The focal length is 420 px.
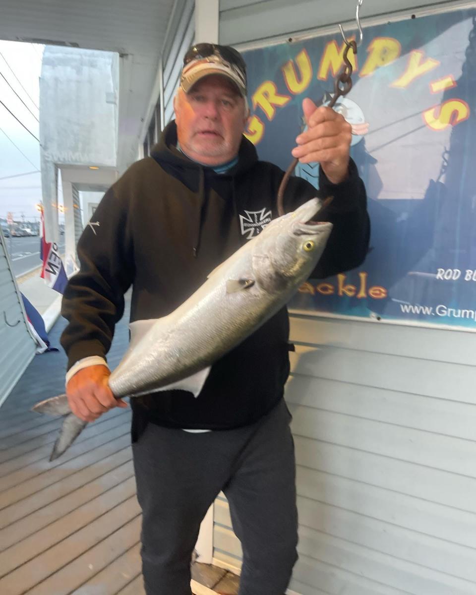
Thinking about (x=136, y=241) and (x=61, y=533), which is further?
(x=61, y=533)

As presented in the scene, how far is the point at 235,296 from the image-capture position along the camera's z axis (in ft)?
3.46

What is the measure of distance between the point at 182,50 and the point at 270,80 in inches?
45.8

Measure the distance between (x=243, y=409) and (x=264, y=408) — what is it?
9 cm

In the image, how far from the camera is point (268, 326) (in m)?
1.39

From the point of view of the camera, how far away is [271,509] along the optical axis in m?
1.44

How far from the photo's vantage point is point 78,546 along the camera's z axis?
92.0 inches

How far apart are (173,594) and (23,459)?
7.49 feet

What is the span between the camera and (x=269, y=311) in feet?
3.56

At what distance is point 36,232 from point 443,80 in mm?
7222

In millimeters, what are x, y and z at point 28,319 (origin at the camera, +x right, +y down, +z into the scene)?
(-3085, 325, 6188)

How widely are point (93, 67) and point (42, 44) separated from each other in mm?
4572

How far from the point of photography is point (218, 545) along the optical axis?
2.20 meters

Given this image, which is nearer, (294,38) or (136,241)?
(136,241)

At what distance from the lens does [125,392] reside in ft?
3.77

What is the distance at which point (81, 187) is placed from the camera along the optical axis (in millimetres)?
15398

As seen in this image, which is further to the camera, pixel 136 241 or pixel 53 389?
pixel 53 389

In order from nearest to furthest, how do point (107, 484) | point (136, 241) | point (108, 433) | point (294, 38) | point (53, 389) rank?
1. point (136, 241)
2. point (294, 38)
3. point (107, 484)
4. point (108, 433)
5. point (53, 389)

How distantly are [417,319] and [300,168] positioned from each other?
0.78 m

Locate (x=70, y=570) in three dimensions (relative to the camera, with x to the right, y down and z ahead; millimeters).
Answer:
(-864, 1410, 2170)

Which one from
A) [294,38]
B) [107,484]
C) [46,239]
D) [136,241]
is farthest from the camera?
[46,239]

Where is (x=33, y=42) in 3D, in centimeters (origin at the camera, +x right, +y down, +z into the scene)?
(-192, -239, 394)

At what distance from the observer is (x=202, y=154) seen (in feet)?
4.44
